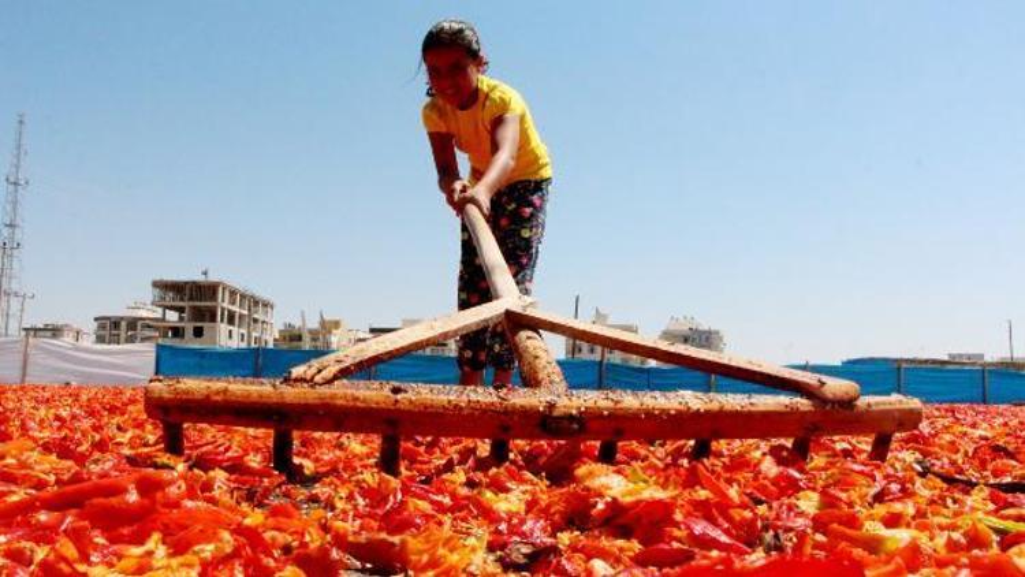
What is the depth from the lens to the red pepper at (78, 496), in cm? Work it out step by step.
Edge pixels: (39, 504), (132, 481)
Actual span across the line of sight ≈ 23.1 cm
Apparent span = √((132 - 39)² + (504 - 481)²) = 96 px
Focal length ≈ 780 px
Depth = focal length · actual span / apparent span = 780 · 23.1 / 96 = 187.7 cm
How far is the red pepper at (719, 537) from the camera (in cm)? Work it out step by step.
Edge pixels: (685, 519), (743, 553)
Actual span across the line of sight ≈ 15.0 cm
Apparent span = √((743 - 685)² + (553 - 519)²) = 67 px
Depth = focal length · actual span / apparent span = 780 · 15.0 / 67 = 174.6 cm
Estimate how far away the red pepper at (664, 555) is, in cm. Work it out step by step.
Edge pixels: (634, 556), (695, 556)
Actual span across the line of sight ≈ 12.7 cm
Apparent span = 695 - 634 = 61 px
Depth = focal length · actual span / apparent span = 780 · 12.7 / 61 = 162.4 cm
